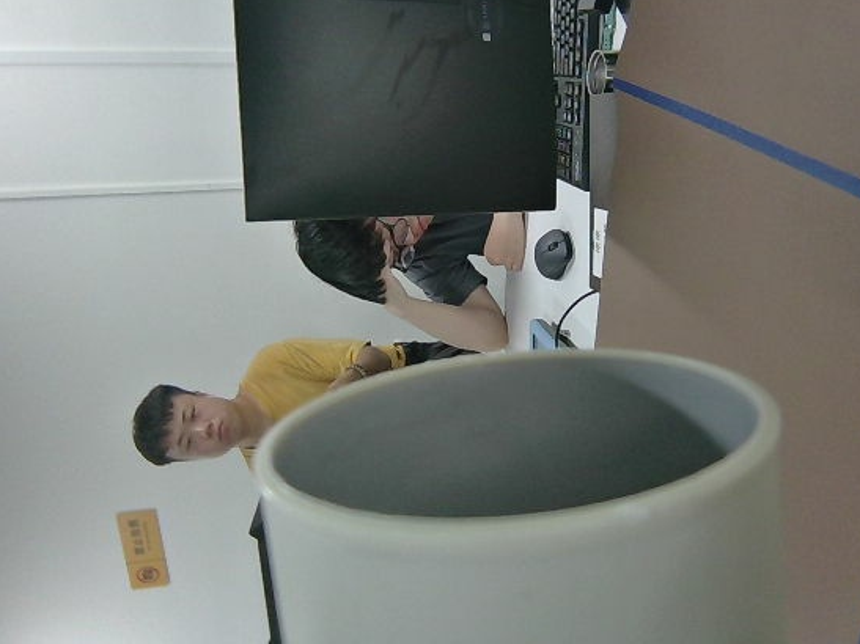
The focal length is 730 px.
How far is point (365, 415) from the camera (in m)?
0.146
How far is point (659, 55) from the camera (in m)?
0.595
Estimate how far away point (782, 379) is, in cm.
46.9
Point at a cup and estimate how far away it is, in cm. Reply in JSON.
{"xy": [566, 495], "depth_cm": 15.3}
